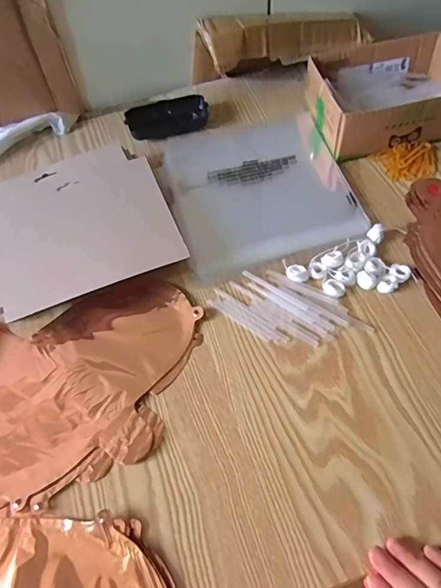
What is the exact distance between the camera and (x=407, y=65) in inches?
23.40

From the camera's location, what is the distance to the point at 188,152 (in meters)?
0.585

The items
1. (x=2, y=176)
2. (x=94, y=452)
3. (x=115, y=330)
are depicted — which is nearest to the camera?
(x=94, y=452)

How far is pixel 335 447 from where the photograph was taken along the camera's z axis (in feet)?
1.282

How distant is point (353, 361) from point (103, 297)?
27.2 centimetres

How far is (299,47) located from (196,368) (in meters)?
0.486

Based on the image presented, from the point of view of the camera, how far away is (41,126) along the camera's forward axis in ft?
2.027

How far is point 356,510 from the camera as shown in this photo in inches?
14.44

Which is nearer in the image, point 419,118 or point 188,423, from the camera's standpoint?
point 188,423

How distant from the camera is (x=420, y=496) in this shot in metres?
0.369

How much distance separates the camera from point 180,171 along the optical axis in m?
0.566

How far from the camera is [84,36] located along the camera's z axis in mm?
673

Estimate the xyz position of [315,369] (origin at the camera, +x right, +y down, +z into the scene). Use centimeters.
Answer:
(9.3, 7.4, 42.8)

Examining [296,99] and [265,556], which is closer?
[265,556]

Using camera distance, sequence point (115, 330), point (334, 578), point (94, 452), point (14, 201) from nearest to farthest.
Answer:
point (334, 578) → point (94, 452) → point (115, 330) → point (14, 201)

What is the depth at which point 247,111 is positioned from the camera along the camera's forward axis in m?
0.633

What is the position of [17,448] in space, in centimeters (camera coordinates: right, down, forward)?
(-18.6, 14.1, 40.3)

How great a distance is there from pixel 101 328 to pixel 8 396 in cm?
10.9

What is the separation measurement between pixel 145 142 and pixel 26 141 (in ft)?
0.574

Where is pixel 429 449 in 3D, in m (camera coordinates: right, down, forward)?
(0.184, 0.138, 0.387)

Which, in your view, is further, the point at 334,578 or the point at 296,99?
the point at 296,99

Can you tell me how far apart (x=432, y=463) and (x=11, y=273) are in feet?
1.474

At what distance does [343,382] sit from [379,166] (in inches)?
11.65
